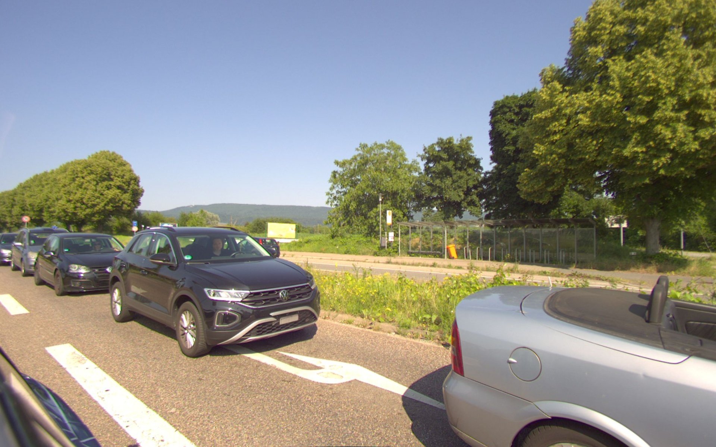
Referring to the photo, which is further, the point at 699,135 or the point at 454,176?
the point at 454,176

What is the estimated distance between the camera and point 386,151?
35.1m

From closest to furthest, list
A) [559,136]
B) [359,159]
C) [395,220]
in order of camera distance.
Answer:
[559,136] < [395,220] < [359,159]

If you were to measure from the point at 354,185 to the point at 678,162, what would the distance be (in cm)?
2496

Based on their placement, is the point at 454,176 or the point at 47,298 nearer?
the point at 47,298

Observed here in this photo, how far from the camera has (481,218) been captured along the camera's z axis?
31.8 metres

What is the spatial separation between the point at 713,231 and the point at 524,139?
41.2 m

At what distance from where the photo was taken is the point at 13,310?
706cm

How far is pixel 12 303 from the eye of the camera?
305 inches

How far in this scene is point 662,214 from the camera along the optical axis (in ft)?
59.6

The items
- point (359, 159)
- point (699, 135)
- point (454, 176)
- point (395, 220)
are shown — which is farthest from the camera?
point (359, 159)

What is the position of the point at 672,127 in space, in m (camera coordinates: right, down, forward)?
(12.13, -3.49, 14.09)

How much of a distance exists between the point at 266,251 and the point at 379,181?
27698 mm

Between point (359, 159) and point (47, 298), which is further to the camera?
point (359, 159)

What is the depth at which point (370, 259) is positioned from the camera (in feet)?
86.1

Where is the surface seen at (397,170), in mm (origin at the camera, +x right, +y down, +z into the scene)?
(4180, -4628, 34390)

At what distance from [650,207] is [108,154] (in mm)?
84255

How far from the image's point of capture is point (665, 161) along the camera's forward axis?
50.1ft

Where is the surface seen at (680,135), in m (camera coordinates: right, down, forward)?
(12.40, -3.18, 14.06)

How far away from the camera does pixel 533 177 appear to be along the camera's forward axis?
21081mm

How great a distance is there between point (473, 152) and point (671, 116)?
17.7 m

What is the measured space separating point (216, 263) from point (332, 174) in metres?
33.1

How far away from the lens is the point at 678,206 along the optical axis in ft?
59.4
